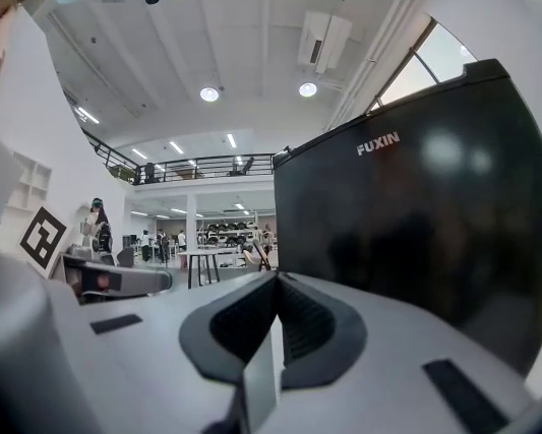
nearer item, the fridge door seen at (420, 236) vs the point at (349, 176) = The fridge door seen at (420, 236).
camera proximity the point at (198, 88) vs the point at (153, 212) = The point at (198, 88).
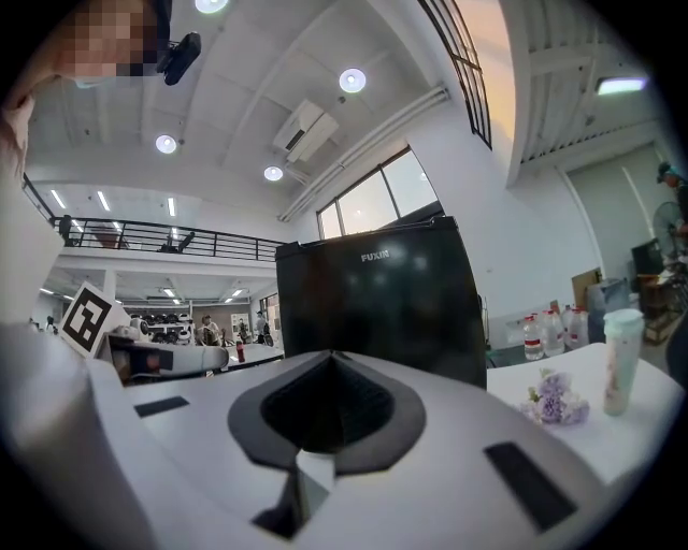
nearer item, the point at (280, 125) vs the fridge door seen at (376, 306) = The fridge door seen at (376, 306).
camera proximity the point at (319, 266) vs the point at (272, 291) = The point at (319, 266).
